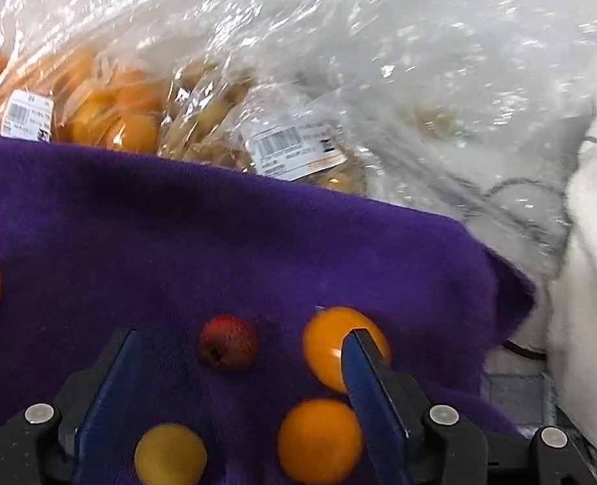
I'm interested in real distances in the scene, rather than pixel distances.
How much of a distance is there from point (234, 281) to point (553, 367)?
0.171 m

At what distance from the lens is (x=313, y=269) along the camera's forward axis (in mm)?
192

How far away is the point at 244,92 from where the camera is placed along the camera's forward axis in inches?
8.34

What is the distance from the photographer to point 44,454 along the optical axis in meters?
0.058

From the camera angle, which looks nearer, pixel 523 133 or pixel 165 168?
pixel 165 168

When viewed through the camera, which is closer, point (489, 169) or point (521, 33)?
point (521, 33)

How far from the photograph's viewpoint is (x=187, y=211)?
0.191 m

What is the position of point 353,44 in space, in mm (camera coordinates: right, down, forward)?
(35, -114, 212)

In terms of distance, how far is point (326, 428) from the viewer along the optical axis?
0.131 m

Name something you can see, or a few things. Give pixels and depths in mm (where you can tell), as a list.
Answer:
- yellow fruit (170, 460): 121 mm
- small orange (332, 349)
- red strawberry (226, 342): 155 mm

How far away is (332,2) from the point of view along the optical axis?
0.664 feet

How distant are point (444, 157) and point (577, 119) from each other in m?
0.111

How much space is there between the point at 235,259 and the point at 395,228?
0.255 ft

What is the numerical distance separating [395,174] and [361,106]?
0.143ft

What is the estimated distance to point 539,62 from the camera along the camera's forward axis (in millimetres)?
202

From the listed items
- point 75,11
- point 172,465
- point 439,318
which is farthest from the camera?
point 75,11

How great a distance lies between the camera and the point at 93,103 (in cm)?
22.0

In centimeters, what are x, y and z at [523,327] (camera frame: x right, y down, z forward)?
(12.6, 4.6, 19.4)
